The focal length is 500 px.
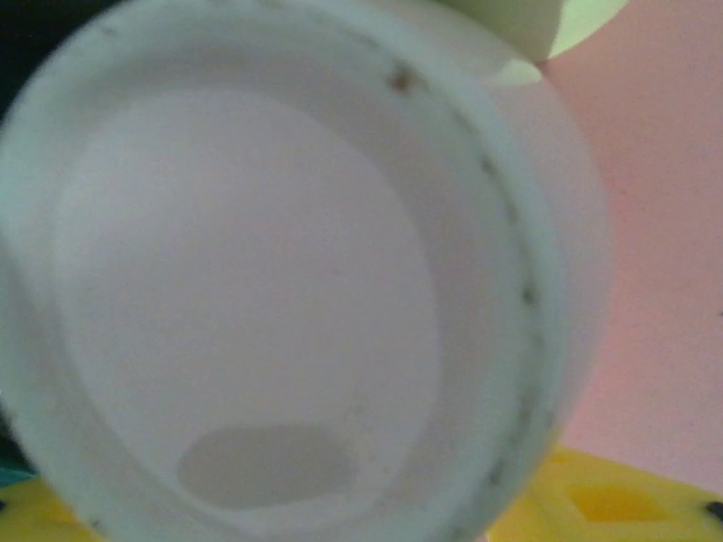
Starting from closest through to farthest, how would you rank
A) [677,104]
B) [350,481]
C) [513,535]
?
1. [350,481]
2. [513,535]
3. [677,104]

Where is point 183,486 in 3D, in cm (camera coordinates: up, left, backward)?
(-2.3, 1.9, -5.2)

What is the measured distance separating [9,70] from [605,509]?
0.115 meters

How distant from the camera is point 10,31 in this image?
84 millimetres

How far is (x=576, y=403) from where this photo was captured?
11.7cm

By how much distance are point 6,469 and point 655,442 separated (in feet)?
0.470

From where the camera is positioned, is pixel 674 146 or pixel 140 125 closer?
pixel 140 125

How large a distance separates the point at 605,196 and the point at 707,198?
0.073 ft

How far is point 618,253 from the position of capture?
125 mm

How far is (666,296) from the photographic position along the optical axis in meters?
0.124

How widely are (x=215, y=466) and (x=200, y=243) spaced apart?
0.023 m

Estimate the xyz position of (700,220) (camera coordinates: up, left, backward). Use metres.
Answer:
(0.012, -0.081, -0.119)

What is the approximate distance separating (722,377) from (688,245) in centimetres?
3.4

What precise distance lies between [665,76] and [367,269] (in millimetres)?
109

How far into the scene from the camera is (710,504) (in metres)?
0.065

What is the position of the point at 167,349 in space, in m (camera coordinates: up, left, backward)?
(-0.008, 0.020, -0.050)

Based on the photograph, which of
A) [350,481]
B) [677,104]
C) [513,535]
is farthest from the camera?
[677,104]

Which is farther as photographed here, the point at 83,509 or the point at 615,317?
the point at 615,317

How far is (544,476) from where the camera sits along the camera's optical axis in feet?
0.237

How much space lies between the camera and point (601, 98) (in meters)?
0.120

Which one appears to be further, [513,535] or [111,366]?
[513,535]

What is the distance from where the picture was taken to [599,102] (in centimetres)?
12.0

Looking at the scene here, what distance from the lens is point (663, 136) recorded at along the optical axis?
118mm
